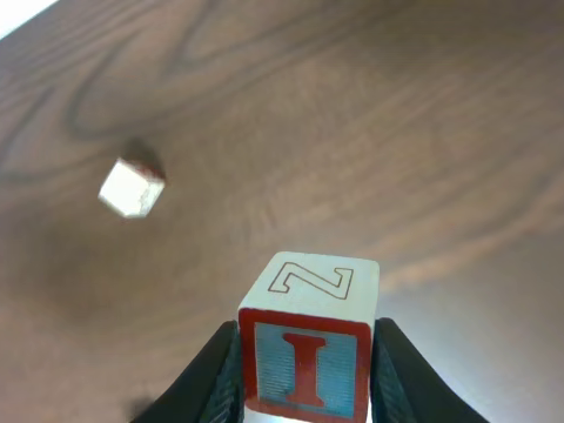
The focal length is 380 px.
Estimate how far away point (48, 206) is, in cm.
33.3
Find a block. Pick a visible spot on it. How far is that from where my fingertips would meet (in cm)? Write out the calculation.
Where the fingertips would meet: at (300, 349), depth ~ 9.5 cm
Block: at (308, 306), depth ~ 8.4 cm
Forward = object depth - fingertip depth = 8.4 - 9.5 = -1.1 cm
Right of the fingertips ~ 0.2 cm
Down from the fingertips ~ -1.4 cm
Straight-line distance = sqrt(forward**2 + right**2 + down**2) = sqrt((-1.1)**2 + 0.2**2 + (-1.4)**2) = 1.8 cm
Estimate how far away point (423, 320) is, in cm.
28.1
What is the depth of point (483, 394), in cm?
27.5
